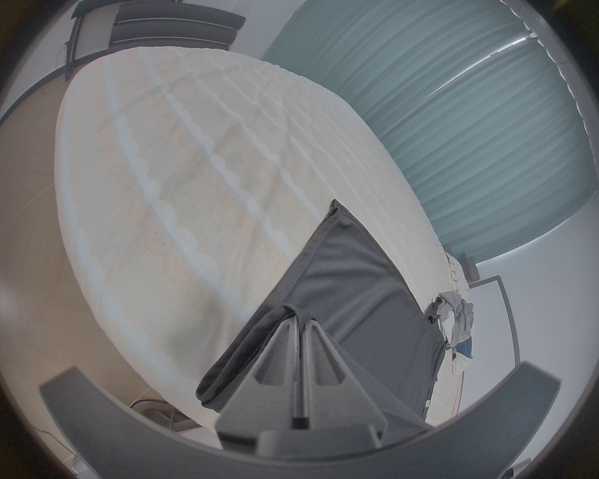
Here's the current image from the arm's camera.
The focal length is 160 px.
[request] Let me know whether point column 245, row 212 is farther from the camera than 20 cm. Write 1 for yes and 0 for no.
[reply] 0
